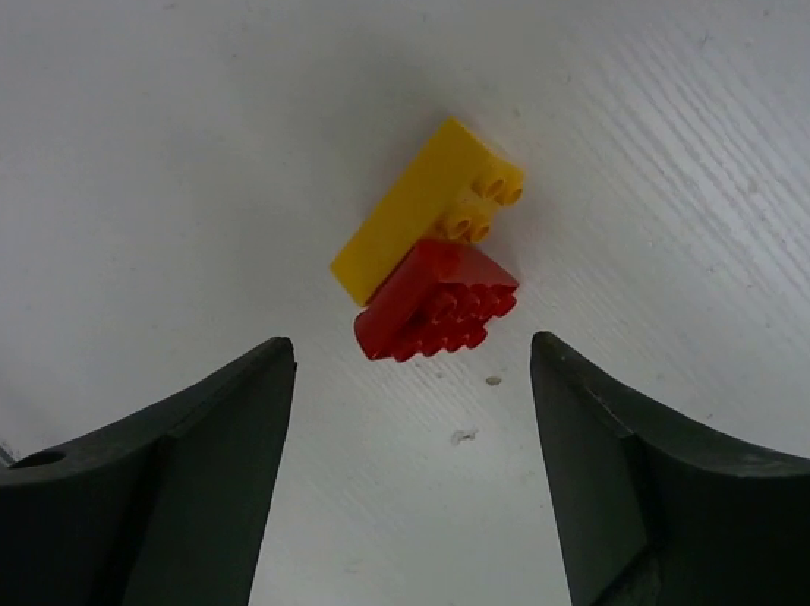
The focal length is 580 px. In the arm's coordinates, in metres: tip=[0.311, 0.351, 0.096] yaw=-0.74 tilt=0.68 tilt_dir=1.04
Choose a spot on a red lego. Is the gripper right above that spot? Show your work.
Red lego: pixel (434, 305)
Going straight down, the gripper lands at: (423, 328)
Offset right in the picture ~ 0.004 m
Offset up in the picture ~ 0.008 m
Picture right, in the arm's axes = (cos(yaw), sin(yaw)) = (cos(-0.74), sin(-0.74)) = (0.738, -0.674)
Picture up, in the arm's axes = (-sin(yaw), cos(yaw)) = (0.674, 0.738)
Move = offset right * picture right + offset up * picture up = 0.004 * (0.738, -0.674) + 0.008 * (0.674, 0.738) = (0.008, 0.003) m
Goal = tip + move = (0.311, 0.351) + (0.008, 0.003) = (0.319, 0.354) m
Length of the move = sqrt(0.008**2 + 0.003**2) = 0.009 m
Lined up (within 0.02 m)? 0.009 < 0.02, so yes
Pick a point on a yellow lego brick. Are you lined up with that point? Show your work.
Yellow lego brick: pixel (447, 195)
Going straight down, the gripper lands at: (423, 328)
Offset right in the picture ~ 0.005 m
Offset up in the picture ~ 0.037 m
Picture right, in the arm's axes = (cos(yaw), sin(yaw)) = (cos(-0.74), sin(-0.74)) = (0.738, -0.674)
Picture up, in the arm's axes = (-sin(yaw), cos(yaw)) = (0.674, 0.738)
Move = offset right * picture right + offset up * picture up = 0.005 * (0.738, -0.674) + 0.037 * (0.674, 0.738) = (0.029, 0.024) m
Goal = tip + move = (0.311, 0.351) + (0.029, 0.024) = (0.340, 0.375) m
Length of the move = sqrt(0.029**2 + 0.024**2) = 0.038 m
Lined up (within 0.02 m)? 0.038 >= 0.02, so no
